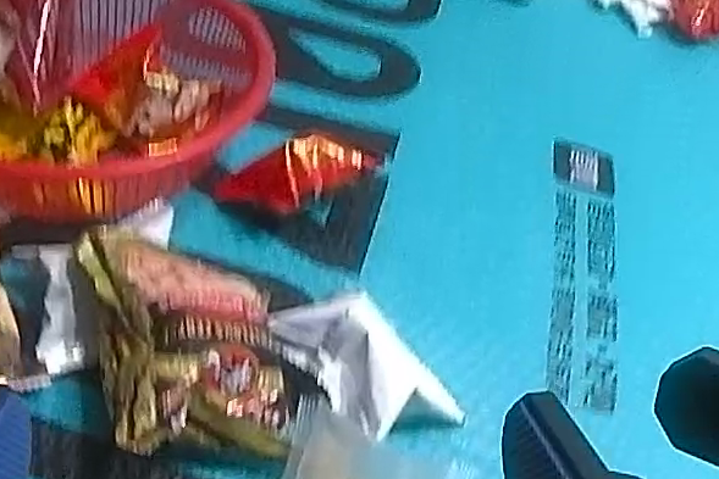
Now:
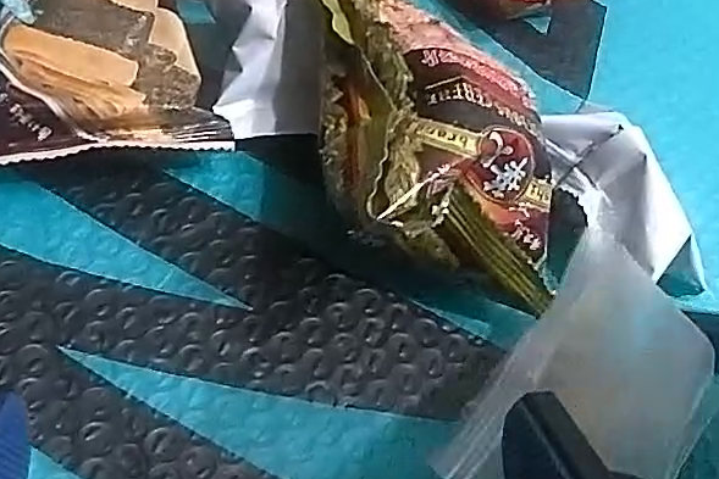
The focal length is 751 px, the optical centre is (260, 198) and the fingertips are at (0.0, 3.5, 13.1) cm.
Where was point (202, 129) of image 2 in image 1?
[24, 372]
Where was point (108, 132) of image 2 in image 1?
out of view
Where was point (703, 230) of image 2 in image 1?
[472, 366]
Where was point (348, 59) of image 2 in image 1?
[111, 311]
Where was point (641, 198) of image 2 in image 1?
[368, 366]
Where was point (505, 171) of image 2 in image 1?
[233, 377]
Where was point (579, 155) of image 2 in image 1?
[321, 338]
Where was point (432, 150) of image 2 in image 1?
[164, 380]
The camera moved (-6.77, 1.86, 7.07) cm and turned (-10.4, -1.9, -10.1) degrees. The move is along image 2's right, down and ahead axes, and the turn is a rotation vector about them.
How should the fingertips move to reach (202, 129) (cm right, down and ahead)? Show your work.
In image 1: (24, 372)
Lens distortion: too large to triangulate
Estimated depth ≈ 19.8 cm
Right of the camera = (x - centre x) · depth / focal length = (202 - 260) · 19.8 / 751 = -1.5 cm
Down from the camera = (y - centre y) · depth / focal length = (129 - 198) · 19.8 / 751 = -1.8 cm
From the fingertips = (right, down, depth) - fingertips = (-1.5, -1.8, 19.8) - (0.0, 3.5, 13.1) = (-1.5, -5.3, 6.7) cm
If I closed now, would that point be between the fingertips? no
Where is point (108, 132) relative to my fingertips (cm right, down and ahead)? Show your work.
In image 1: out of view, so can't triangulate
Estimated depth ≈ 18.7 cm
Right of the camera = (x - centre x) · depth / focal length = (108 - 260) · 18.7 / 751 = -3.8 cm
Down from the camera = (y - centre y) · depth / focal length = (132 - 198) · 18.7 / 751 = -1.6 cm
From the fingertips = (right, down, depth) - fingertips = (-3.8, -1.6, 18.7) - (0.0, 3.5, 13.1) = (-3.8, -5.1, 5.6) cm
If I closed now, would that point be between the fingertips? no
